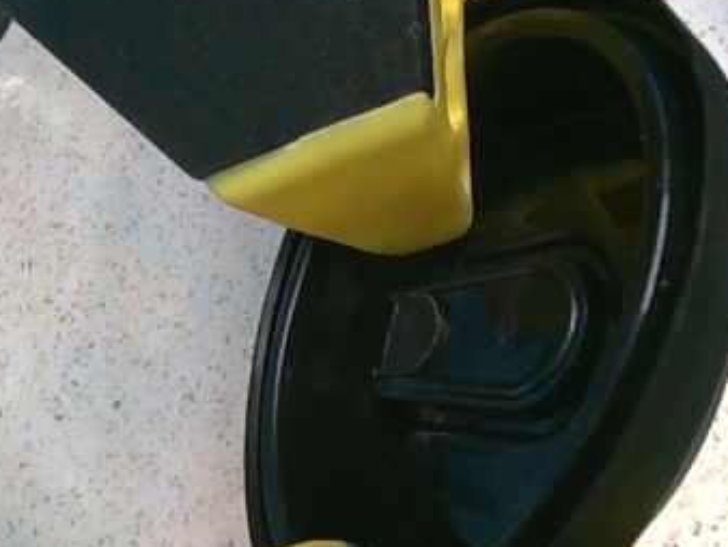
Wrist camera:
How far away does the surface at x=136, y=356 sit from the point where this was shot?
37 cm.
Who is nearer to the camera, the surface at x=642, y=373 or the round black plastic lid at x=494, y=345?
It's the surface at x=642, y=373.
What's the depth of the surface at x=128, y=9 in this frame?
Somewhere near 11 cm.
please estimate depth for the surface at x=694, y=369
8 cm from the camera.
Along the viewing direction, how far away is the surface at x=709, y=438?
About 25 cm.
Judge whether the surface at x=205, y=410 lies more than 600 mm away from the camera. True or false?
False
